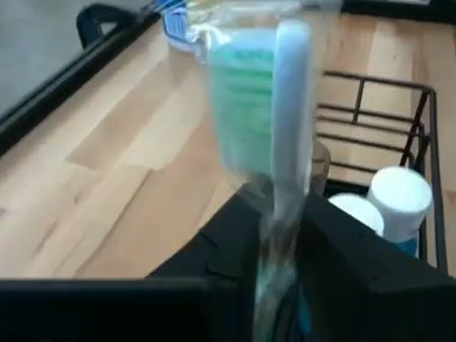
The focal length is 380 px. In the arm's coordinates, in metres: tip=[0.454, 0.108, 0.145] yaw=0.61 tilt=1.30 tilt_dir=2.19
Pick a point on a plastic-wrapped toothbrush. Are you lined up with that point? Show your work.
Plastic-wrapped toothbrush: at (267, 96)
Where the gripper would land if lowered vertically: (275, 201)
Error right in the image: about -0.003 m
Error up in the image: about -0.005 m (measured in the arm's xy plane; from this camera angle, the point appears above the landing spot)
Image right, in the arm's axes = (cos(yaw), sin(yaw)) = (cos(0.61), sin(0.61)) = (0.820, 0.573)
Image up, in the arm's axes = (-sin(yaw), cos(yaw)) = (-0.573, 0.820)
Move = error right * image right + error up * image up = -0.003 * (0.820, 0.573) + (-0.005) * (-0.573, 0.820) = (0.000, -0.006) m
Goal = tip + move = (0.454, 0.108) + (0.000, -0.006) = (0.454, 0.102) m
Length of the move = sqrt(0.000^2 + (-0.006)^2) = 0.006 m
Lined up (within 0.02 m)? 0.006 < 0.02, so yes
